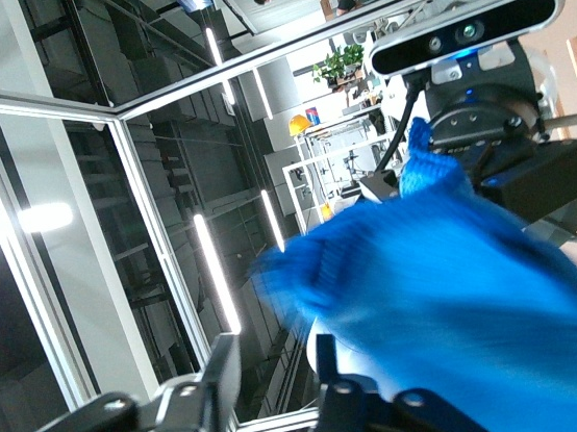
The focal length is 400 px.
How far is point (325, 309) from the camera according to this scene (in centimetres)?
14.5

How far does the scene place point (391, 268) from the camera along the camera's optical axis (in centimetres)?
14.3

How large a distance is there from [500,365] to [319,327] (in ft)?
0.205

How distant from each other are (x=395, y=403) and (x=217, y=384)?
0.054 m

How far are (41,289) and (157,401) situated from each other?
0.832m

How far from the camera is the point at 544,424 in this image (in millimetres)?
133

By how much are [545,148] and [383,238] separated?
0.440 feet

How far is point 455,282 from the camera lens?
136 mm

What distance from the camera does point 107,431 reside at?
0.339 ft

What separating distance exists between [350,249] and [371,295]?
0.059ft

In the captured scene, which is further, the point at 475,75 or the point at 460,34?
the point at 475,75

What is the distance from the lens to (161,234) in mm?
1325

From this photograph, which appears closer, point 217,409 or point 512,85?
point 217,409

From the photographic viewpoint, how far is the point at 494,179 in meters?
0.199

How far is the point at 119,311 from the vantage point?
2503mm

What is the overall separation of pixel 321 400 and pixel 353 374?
23 millimetres

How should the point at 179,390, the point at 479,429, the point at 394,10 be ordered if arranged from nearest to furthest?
the point at 479,429, the point at 179,390, the point at 394,10

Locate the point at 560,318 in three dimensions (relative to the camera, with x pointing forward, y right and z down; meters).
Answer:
(0.128, 0.089, 0.033)

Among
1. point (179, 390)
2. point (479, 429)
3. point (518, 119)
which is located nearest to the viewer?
point (479, 429)

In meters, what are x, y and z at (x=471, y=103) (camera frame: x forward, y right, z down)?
(0.230, 0.107, -0.066)

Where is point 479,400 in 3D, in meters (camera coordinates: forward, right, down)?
(0.136, 0.066, 0.063)

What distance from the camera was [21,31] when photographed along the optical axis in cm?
228.2

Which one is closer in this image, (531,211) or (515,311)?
(515,311)
